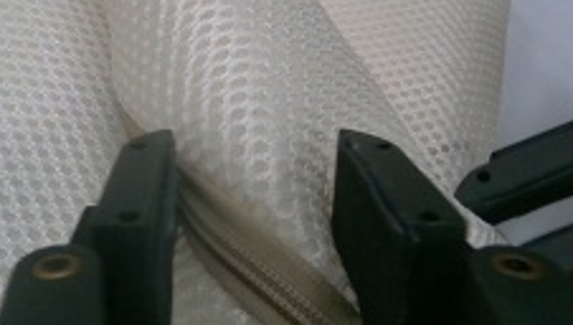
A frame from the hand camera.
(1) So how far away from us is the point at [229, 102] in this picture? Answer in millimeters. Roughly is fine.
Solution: Around 118 mm.
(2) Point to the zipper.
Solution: [275, 283]
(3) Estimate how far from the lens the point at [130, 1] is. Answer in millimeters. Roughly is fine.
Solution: 149 mm, roughly.
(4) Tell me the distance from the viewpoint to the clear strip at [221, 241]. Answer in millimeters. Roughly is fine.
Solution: This image doesn't seem to have a clear strip in it.
